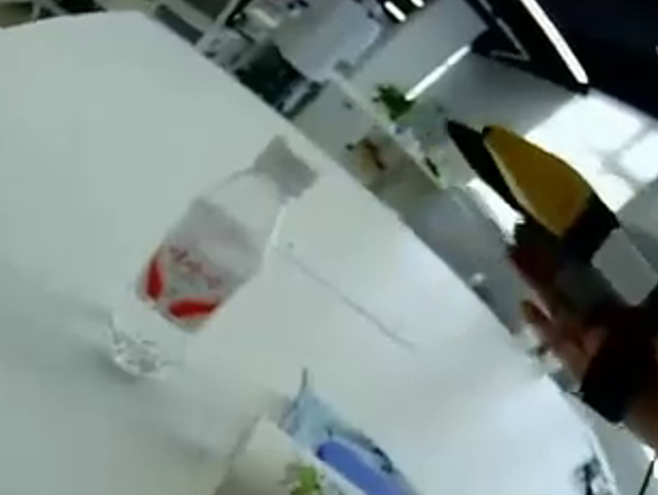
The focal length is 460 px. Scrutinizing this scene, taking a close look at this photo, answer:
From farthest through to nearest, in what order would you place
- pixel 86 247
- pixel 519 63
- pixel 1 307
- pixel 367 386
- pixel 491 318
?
pixel 519 63
pixel 491 318
pixel 367 386
pixel 86 247
pixel 1 307

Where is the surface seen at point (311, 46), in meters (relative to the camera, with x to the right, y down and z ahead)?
(-0.095, -1.216, 2.538)

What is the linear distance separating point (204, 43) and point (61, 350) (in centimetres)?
256.0

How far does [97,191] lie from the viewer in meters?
0.372

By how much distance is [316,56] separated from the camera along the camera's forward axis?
2575 millimetres

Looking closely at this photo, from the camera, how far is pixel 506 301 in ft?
7.764

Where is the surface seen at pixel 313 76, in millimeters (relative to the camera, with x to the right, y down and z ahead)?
(-87, -1068, 2678)

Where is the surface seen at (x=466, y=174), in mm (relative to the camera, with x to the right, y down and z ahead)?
(1460, -819, 4720)

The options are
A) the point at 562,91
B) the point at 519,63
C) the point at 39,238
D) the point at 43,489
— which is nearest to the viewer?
the point at 43,489

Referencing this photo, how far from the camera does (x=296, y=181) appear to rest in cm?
22.3

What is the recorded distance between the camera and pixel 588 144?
143.45 inches

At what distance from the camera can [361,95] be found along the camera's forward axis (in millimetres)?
3534

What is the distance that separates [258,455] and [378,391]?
0.300m

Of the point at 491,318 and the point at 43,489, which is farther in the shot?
the point at 491,318

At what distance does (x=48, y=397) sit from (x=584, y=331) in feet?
1.004

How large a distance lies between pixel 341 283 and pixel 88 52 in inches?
20.11

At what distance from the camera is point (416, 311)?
80.3cm

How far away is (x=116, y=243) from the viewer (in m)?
0.345

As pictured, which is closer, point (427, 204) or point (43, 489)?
point (43, 489)

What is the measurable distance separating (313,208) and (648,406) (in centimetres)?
61.4

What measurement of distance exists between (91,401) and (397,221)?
1.031 m

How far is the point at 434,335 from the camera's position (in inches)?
30.77

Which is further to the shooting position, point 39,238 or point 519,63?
point 519,63
